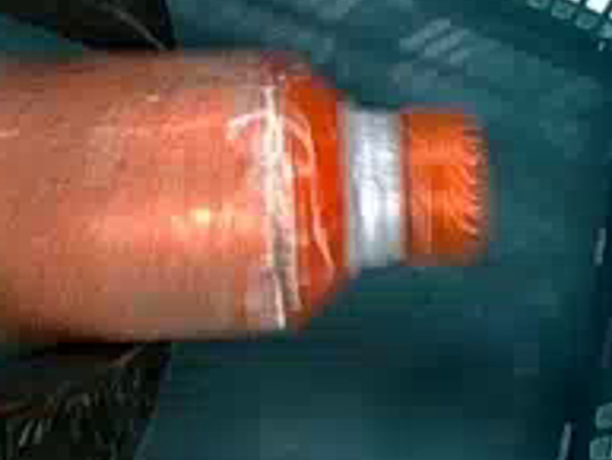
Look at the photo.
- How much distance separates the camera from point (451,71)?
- 30.2 centimetres from the camera.
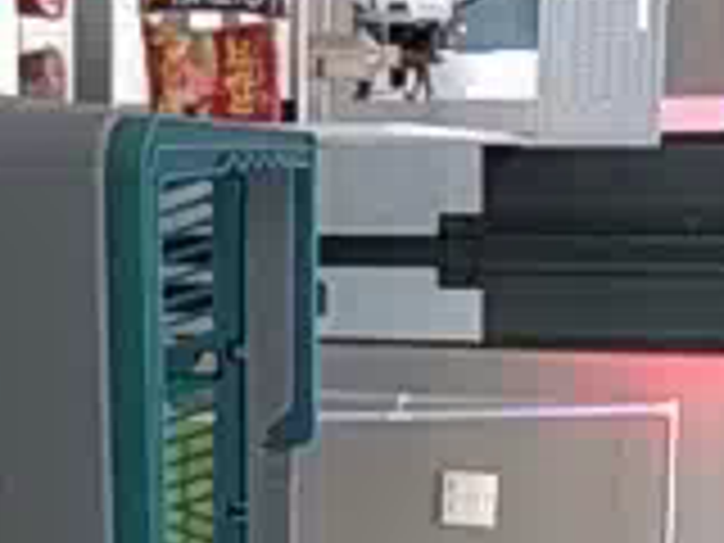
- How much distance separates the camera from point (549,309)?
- 156.6 centimetres from the camera.
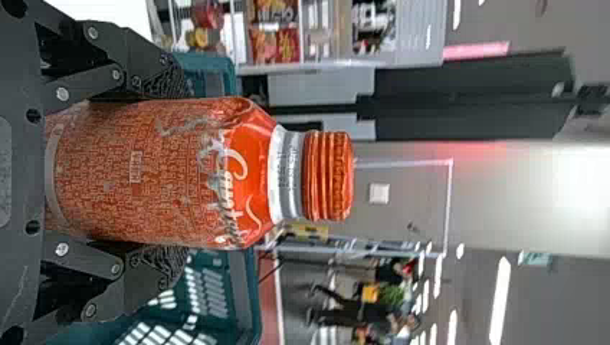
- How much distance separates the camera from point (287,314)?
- 365.5 centimetres from the camera.
